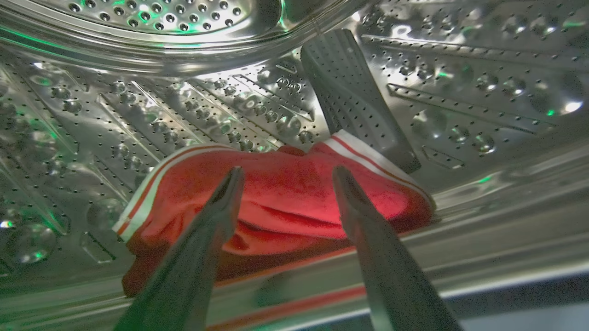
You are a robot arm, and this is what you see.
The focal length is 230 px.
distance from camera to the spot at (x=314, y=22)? 28.8 cm
